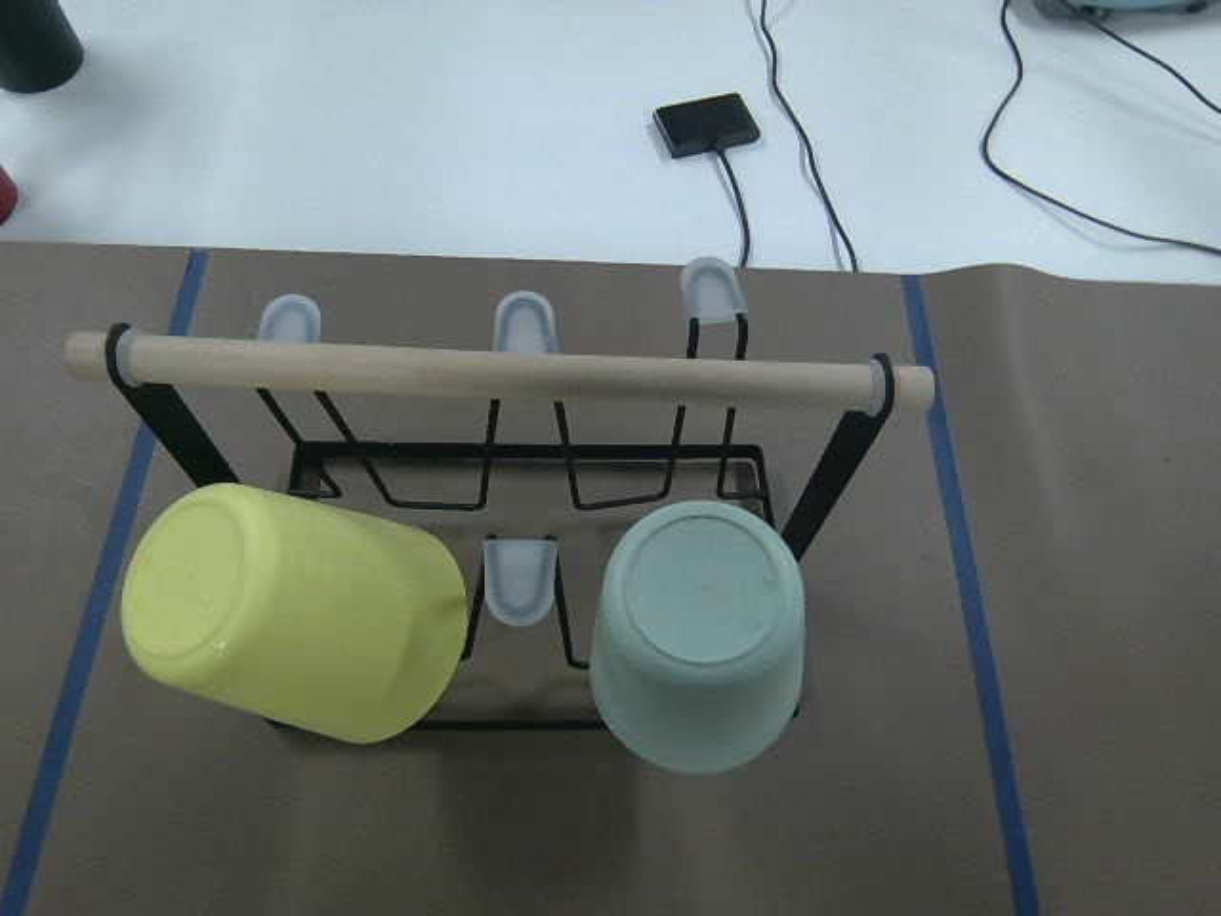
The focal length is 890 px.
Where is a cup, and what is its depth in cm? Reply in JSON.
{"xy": [287, 609], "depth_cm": 24.2}
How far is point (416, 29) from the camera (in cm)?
73.5
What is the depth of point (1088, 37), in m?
0.776
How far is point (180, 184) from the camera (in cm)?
64.9
